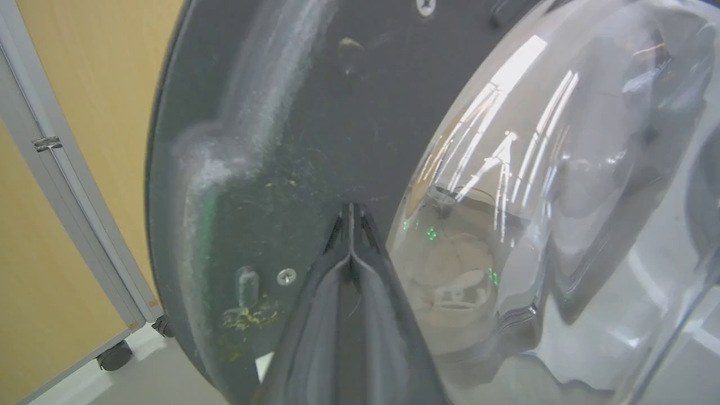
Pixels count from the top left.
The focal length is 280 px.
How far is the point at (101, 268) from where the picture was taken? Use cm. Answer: 53.6cm
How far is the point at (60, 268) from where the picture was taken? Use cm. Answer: 47.6cm
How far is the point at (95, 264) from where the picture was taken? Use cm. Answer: 52.4cm
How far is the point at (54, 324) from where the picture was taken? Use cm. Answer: 50.2cm
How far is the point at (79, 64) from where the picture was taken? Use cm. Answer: 36.9cm
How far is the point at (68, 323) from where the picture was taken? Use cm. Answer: 52.5cm
